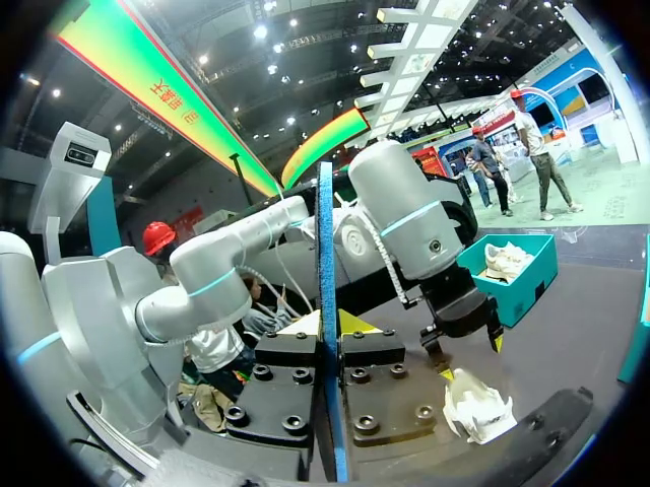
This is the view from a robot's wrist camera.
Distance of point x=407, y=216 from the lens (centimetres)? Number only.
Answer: 25.1
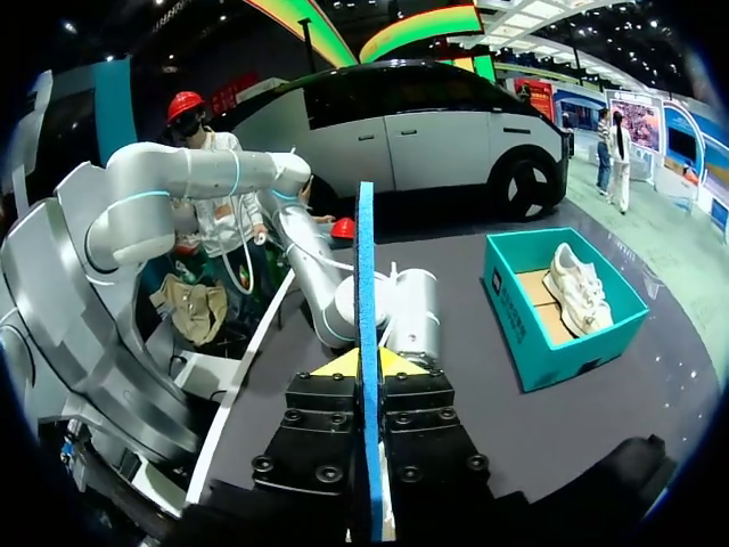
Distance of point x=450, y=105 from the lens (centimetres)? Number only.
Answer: 198.2
